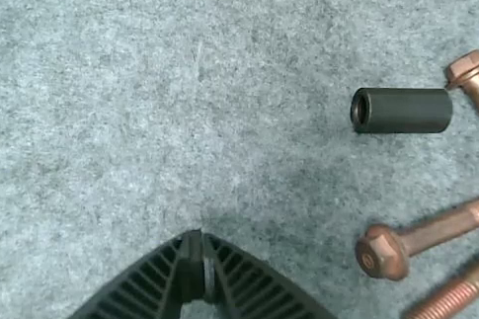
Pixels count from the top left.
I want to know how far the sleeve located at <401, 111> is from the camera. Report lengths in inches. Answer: 7 in
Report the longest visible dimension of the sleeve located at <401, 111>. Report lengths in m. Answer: 0.04 m
